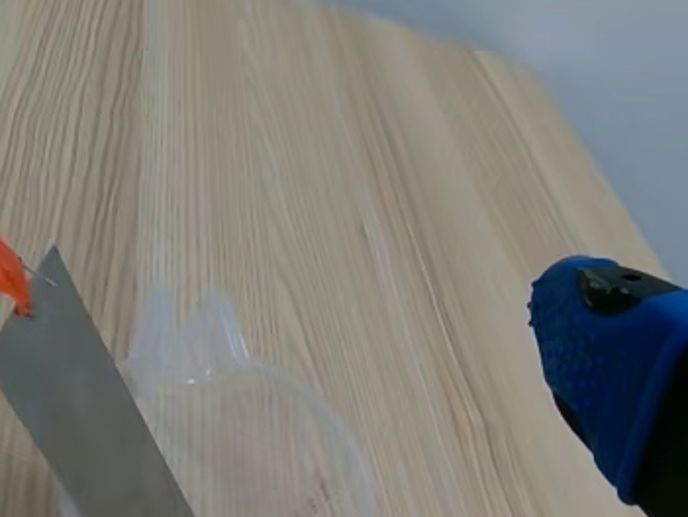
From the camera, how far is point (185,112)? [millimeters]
492 mm or so.

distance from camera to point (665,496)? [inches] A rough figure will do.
Looks like 4 in.

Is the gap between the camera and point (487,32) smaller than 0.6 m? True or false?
False

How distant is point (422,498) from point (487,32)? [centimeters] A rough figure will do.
Around 55 cm.

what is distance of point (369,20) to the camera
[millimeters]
Estimated at 711 mm.

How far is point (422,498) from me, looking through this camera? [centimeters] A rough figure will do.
Approximately 35 cm.

